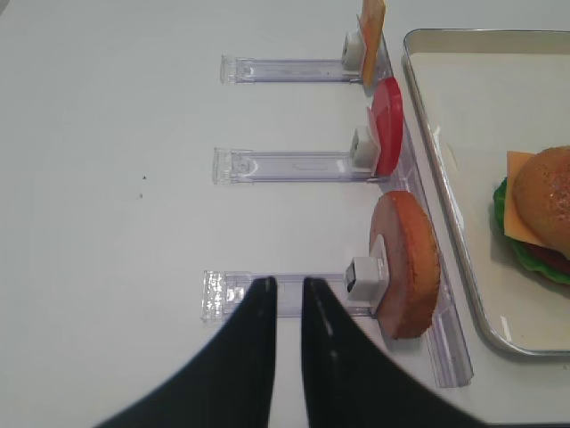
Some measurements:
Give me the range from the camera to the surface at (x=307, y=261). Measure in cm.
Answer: 34.5
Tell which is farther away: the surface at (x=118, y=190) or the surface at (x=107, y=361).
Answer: surface at (x=118, y=190)
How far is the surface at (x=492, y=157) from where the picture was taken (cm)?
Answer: 39.8
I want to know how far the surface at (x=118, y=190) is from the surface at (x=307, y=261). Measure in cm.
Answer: 18.3
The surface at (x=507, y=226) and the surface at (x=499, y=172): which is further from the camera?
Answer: surface at (x=499, y=172)
